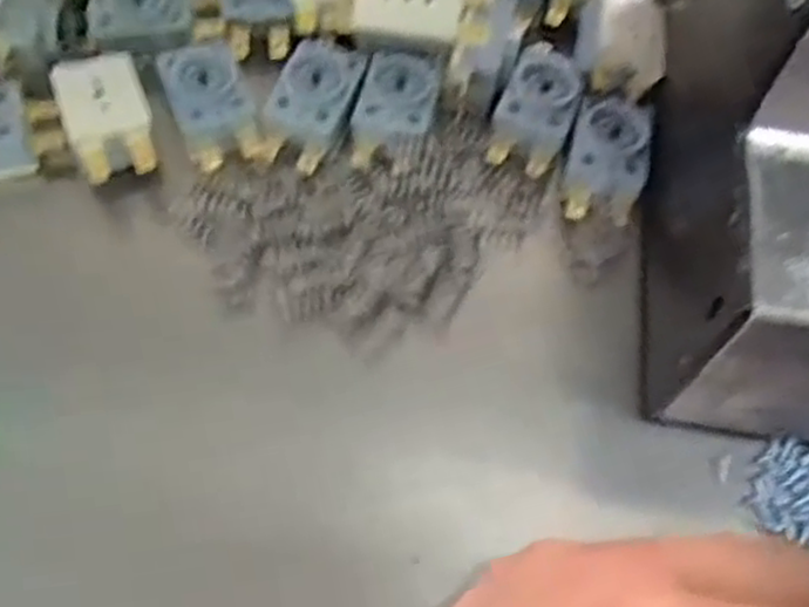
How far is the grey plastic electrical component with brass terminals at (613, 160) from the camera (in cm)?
29.8
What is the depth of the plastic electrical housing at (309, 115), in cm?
30.1
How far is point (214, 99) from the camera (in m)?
0.294
